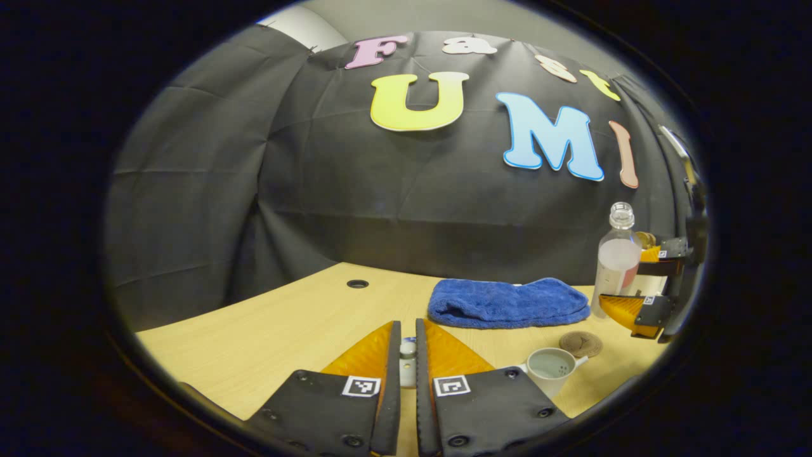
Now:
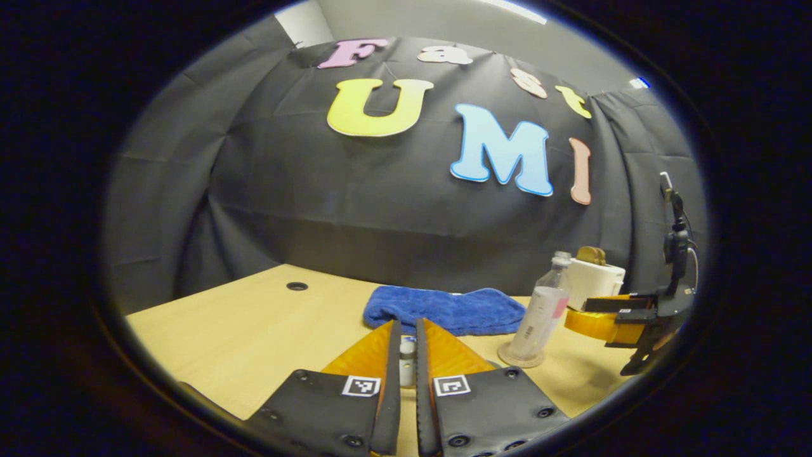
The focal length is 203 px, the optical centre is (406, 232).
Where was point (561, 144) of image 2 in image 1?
[603, 127]
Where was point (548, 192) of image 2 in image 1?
[599, 176]
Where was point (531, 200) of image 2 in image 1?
[584, 185]
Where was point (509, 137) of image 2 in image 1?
[554, 123]
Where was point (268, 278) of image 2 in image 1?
[326, 278]
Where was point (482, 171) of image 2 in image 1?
[534, 158]
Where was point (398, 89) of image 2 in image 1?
[435, 82]
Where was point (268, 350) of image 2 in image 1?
[332, 349]
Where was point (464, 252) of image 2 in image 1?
[524, 243]
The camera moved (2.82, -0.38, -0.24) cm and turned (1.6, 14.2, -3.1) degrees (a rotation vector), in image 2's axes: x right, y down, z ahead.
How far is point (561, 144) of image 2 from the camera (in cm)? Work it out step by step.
In image 1: (603, 127)
Lens distortion: too large to triangulate
Depth by eye ≈ 53.0 cm
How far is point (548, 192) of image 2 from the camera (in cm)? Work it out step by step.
In image 1: (599, 176)
Lens distortion: too large to triangulate
Depth by eye ≈ 54.0 cm
